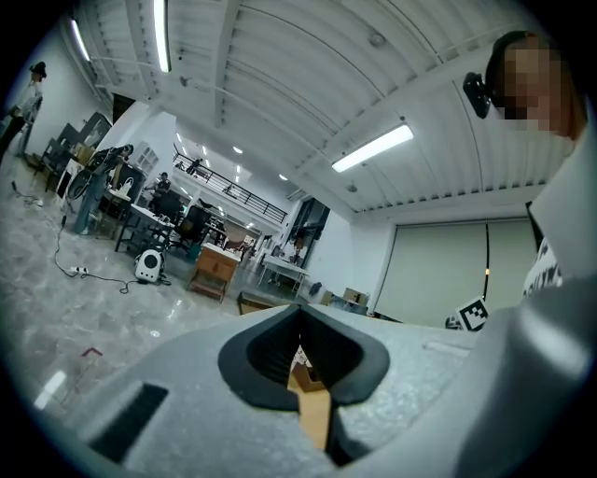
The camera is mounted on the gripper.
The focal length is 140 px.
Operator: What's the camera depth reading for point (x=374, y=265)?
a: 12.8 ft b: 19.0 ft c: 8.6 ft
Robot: c
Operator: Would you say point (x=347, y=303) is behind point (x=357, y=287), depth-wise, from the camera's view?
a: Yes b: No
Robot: b
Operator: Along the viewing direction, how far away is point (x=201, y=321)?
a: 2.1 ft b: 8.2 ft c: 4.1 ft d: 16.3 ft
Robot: c
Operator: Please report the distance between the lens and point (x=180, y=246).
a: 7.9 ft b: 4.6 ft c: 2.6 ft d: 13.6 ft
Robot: a
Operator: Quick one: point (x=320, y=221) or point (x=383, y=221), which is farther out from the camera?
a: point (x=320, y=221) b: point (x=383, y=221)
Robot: a
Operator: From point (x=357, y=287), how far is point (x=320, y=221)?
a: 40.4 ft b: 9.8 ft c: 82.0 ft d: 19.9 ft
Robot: b
